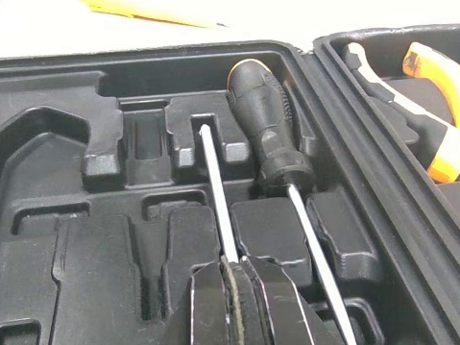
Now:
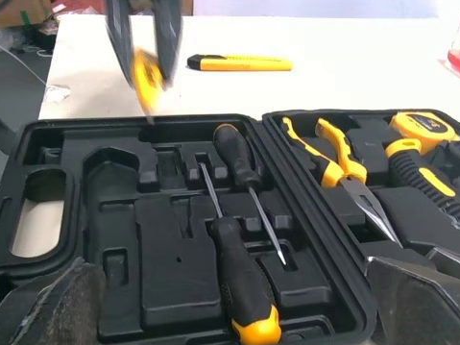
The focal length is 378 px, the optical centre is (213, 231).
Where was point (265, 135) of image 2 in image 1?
[319, 77]
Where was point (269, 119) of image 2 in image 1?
[325, 47]
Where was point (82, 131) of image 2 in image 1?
[7, 80]
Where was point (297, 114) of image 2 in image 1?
[374, 36]
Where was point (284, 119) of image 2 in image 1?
[352, 46]
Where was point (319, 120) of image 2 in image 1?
[412, 46]
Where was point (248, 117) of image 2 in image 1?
[288, 45]
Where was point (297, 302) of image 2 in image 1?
out of view
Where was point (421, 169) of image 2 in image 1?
out of view
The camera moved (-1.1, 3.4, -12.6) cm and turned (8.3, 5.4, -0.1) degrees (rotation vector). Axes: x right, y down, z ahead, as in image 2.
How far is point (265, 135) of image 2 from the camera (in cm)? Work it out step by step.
Same point in image 1: (319, 77)
Lens distortion: small
Corrected for the turn = (319, 77) rotated by (-8.3, -5.4, 0.1) degrees = (278, 140)
Parallax in x = 278 - 265 = 13 px
Pixels from centre = 278 - 213 = 65 px
Depth = (focal length * move right - pixels from centre * move ahead) / parallax = (378 * (-1.1) - 65 * (-12.6)) / 13 = (-415.8 - (-819)) / 13 = 403.2 / 13 = 31.0 cm
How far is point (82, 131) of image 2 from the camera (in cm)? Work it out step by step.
Same point in image 1: (7, 80)
Lens distortion: small
Corrected for the turn = (7, 80) rotated by (-8.3, -5.4, 0.1) degrees = (-30, 133)
Parallax in x = -30 - 82 = -112 px
Pixels from centre = -30 - 213 = -243 px
Depth = (focal length * move right - pixels from centre * move ahead) / parallax = (378 * (-1.1) - (-243) * (-12.6)) / (-112) = (-415.8 - 3061.8) / (-112) = -3477.6 / (-112) = 31.1 cm
